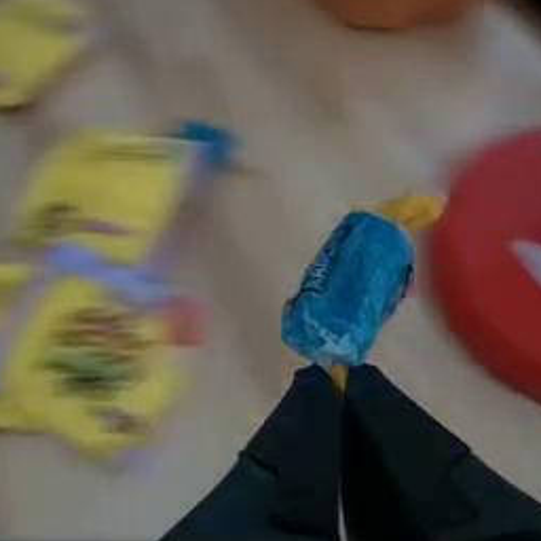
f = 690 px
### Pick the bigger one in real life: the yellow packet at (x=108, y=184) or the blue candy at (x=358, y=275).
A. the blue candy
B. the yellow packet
B

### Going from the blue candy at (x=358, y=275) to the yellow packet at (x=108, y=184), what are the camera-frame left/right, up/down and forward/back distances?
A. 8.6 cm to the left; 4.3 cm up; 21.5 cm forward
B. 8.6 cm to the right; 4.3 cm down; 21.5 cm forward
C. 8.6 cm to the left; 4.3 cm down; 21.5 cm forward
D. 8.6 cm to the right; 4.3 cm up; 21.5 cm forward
A

